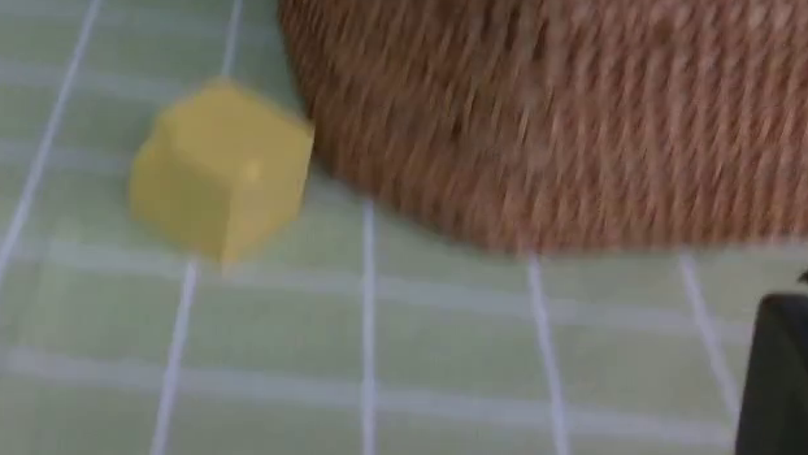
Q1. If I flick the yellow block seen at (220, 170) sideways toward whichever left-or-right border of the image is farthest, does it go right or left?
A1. Right.

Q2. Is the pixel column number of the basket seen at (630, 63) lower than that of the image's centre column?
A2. No.

